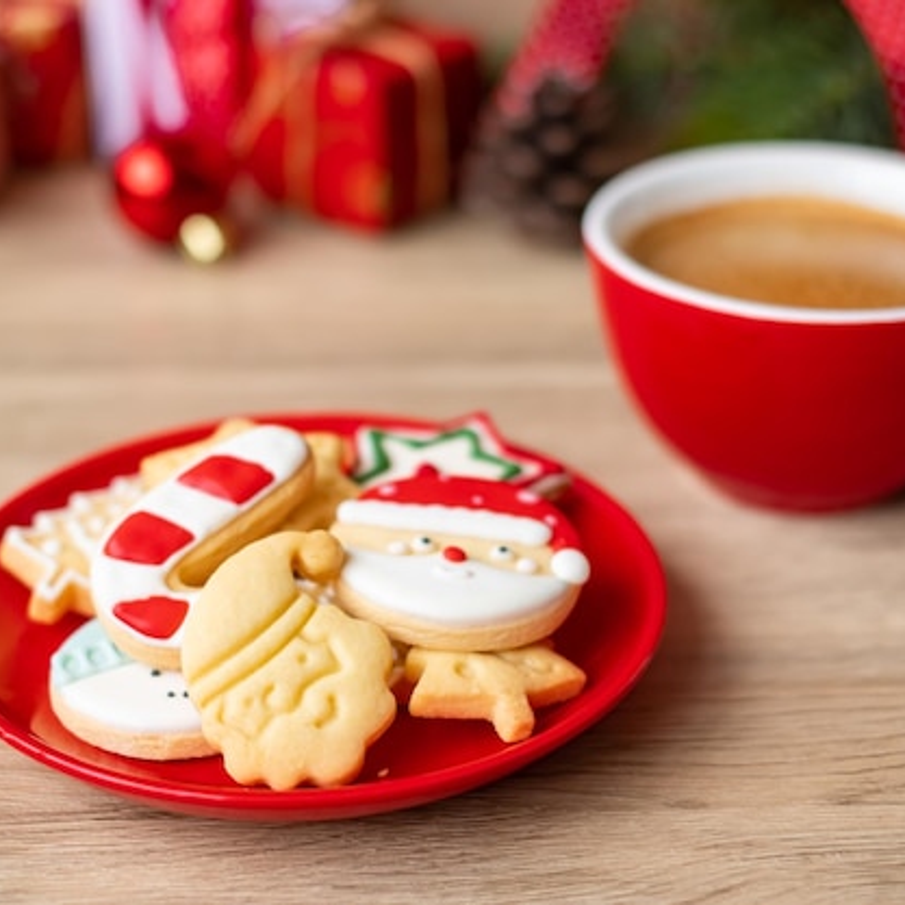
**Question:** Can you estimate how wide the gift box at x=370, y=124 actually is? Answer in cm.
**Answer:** 6.7 cm or so.

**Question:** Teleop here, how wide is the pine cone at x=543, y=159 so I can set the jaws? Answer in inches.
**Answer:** Something like 2.0 in.

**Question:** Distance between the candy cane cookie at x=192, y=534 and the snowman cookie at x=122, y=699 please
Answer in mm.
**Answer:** Around 41 mm, point to point.

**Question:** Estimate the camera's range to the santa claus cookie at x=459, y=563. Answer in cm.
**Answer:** Maybe 47.5 cm.

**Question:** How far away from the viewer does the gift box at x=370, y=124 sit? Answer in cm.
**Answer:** It's about 70.8 cm away.

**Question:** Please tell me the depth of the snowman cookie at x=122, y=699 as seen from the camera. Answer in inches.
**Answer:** 18.2 in.

